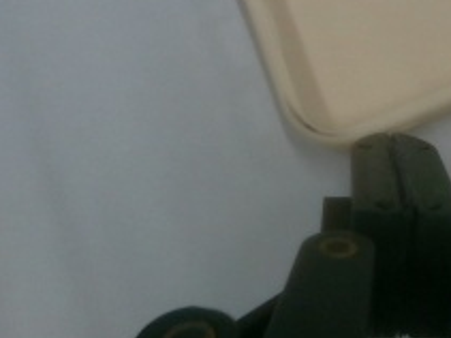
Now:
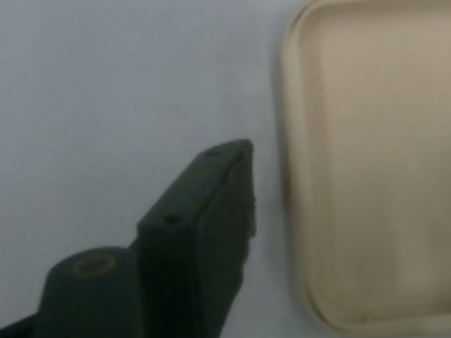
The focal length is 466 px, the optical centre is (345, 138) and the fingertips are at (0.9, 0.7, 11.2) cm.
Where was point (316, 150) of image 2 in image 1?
[276, 12]
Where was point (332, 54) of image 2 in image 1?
out of view
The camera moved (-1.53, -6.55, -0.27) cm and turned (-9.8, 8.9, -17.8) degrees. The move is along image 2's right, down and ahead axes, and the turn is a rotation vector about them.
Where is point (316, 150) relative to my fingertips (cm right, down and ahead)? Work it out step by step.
Same point in image 1: (276, 12)
Lens distortion: small
With the camera's turn undone = (276, 12) rotated by (9.8, -8.9, 17.8) degrees = (253, -112)
Parallax in y = -112 - 150 = -262 px
Pixels from centre = -112 - 138 = -250 px
Depth = (focal length · move down - pixels from centre · move ahead) / parallax = (466 · (-6.55) - (-250) · (-0.27)) / (-262) = (-3052.3 - 67.5) / (-262) = -3119.8 / (-262) = 11.9 cm
Right of the camera = (x - centre x) · depth / focal length = (316 - 345) · 11.9 / 466 = -0.7 cm
Down from the camera = (y - centre y) · depth / focal length = (150 - 138) · 11.9 / 466 = 0.3 cm
From the fingertips = (right, down, depth) - fingertips = (-0.7, 0.3, 11.9) - (0.9, 0.7, 11.2) = (-1.6, -0.4, 0.7) cm
If I closed now, would that point be between the fingertips? maybe
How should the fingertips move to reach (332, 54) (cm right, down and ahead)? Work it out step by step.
Same point in image 1: out of view, so can't triangulate
Depth by eye ≈ 11.8 cm
Right of the camera = (x - centre x) · depth / focal length = (332 - 345) · 11.8 / 466 = -0.3 cm
Down from the camera = (y - centre y) · depth / focal length = (54 - 138) · 11.8 / 466 = -2.1 cm
From the fingertips = (right, down, depth) - fingertips = (-0.3, -2.1, 11.8) - (0.9, 0.7, 11.2) = (-1.2, -2.8, 0.6) cm
If I closed now, would that point be between the fingertips? no
